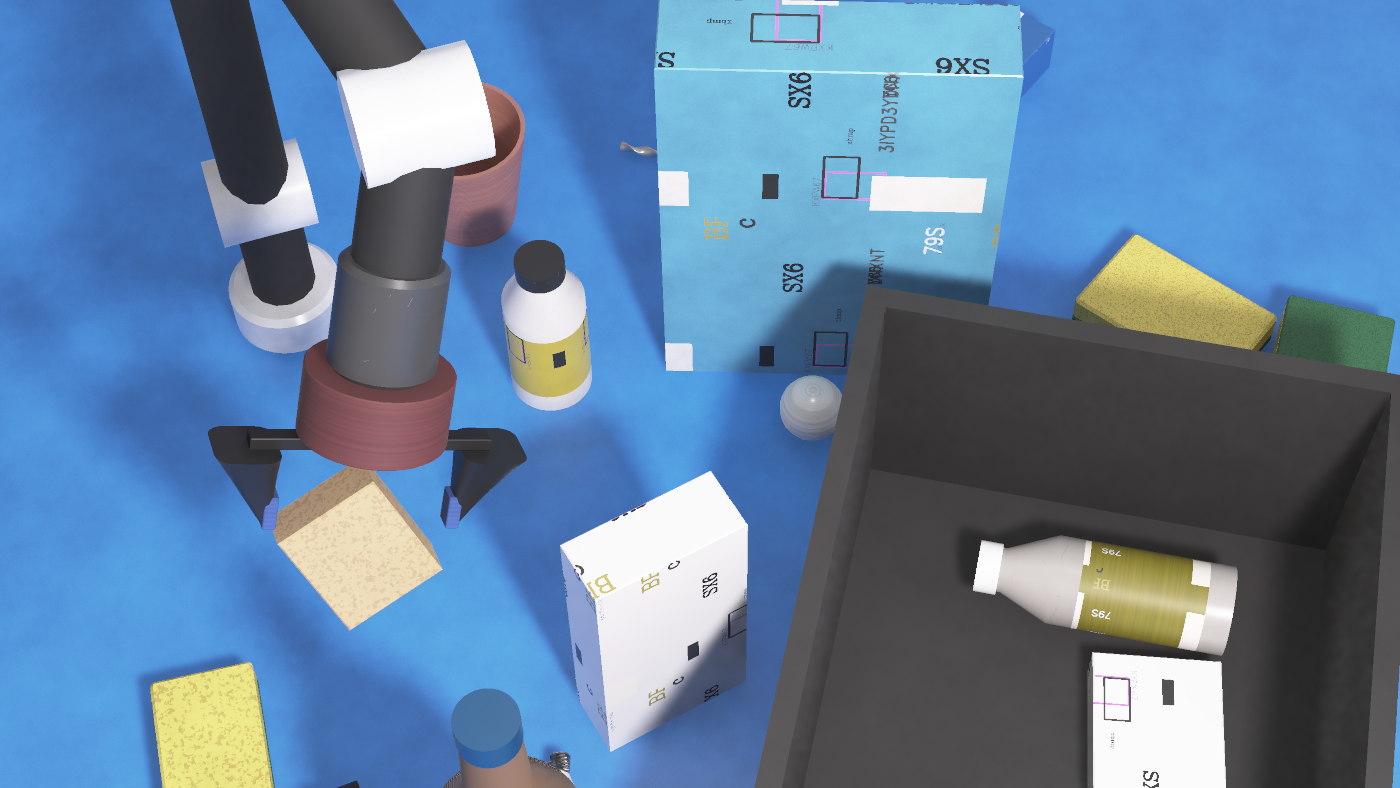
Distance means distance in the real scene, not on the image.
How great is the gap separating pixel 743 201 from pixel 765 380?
0.173 m

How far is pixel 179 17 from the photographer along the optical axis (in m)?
1.234

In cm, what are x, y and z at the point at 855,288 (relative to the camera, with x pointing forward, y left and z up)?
(139.3, -9.3, 6.3)

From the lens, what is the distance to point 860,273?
4.528 ft

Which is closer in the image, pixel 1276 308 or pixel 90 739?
pixel 90 739

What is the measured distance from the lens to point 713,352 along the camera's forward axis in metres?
1.453

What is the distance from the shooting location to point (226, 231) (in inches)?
54.29

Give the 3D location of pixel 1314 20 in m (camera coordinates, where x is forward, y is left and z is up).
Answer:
(1.633, -0.429, 0.261)

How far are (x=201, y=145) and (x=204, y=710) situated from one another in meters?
0.439

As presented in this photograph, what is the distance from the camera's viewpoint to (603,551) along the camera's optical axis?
3.922 ft

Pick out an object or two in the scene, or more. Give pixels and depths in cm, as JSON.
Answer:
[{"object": "box", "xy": [658, 609], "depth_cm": 122.3}, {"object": "bottle", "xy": [546, 328], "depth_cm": 138.6}]

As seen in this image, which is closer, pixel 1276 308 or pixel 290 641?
pixel 290 641

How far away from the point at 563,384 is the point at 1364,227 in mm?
537

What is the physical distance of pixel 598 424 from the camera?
145.0 centimetres

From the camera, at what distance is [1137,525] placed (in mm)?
1402

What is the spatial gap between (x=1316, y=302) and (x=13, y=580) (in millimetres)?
812

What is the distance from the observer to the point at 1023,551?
134.4 cm

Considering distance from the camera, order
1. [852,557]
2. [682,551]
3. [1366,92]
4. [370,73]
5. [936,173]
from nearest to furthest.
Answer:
[370,73], [682,551], [936,173], [852,557], [1366,92]
